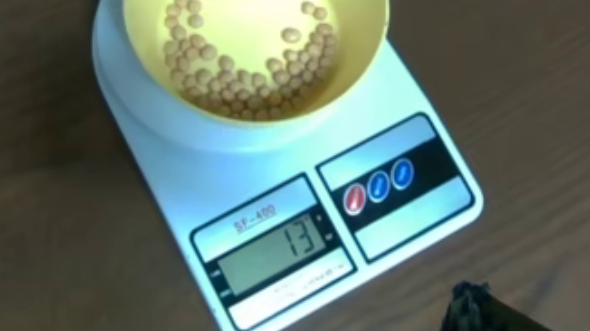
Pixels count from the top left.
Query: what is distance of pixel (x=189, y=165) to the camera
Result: 29.7 centimetres.
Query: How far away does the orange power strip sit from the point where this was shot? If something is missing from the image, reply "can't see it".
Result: can't see it
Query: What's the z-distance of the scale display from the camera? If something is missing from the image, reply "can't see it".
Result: 29.8 centimetres.
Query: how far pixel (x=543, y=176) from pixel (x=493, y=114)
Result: 4.2 centimetres.
